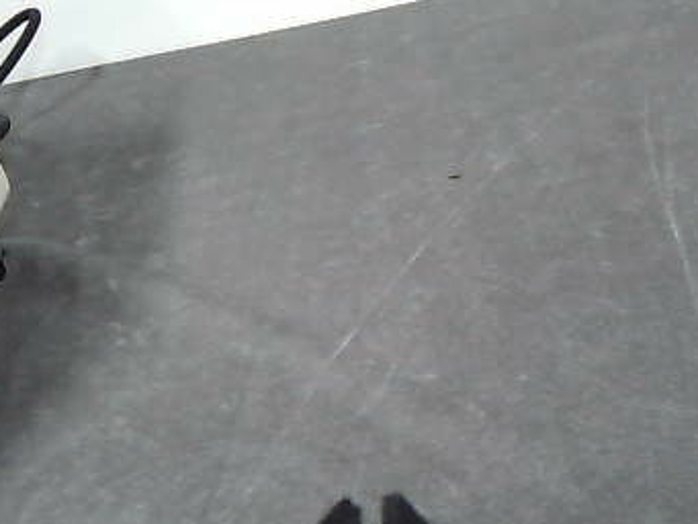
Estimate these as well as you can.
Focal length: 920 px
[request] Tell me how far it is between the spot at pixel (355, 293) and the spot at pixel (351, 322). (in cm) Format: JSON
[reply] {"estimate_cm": 2.0}
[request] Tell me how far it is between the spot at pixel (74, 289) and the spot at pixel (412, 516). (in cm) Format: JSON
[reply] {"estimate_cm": 33.8}
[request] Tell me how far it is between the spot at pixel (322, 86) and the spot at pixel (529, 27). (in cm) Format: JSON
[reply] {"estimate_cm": 14.1}
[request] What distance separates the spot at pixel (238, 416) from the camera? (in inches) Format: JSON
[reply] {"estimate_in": 12.8}
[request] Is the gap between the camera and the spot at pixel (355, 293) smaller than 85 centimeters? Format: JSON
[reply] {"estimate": true}
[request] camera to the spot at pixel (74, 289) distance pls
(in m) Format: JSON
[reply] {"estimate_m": 0.423}
